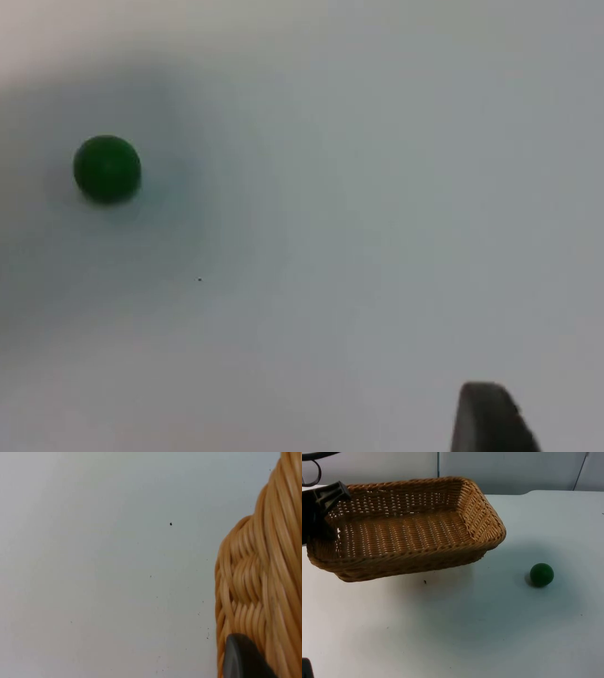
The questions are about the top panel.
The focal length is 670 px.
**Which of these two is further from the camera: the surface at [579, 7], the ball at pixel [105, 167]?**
The surface at [579, 7], by depth.

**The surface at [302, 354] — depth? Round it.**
I'd estimate 41 cm.

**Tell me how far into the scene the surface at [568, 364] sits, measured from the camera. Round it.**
Estimated at 40 cm.

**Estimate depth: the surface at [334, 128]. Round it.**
49 cm, roughly.

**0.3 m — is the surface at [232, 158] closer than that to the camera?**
No

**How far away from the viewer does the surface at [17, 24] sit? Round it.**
55 cm, roughly.

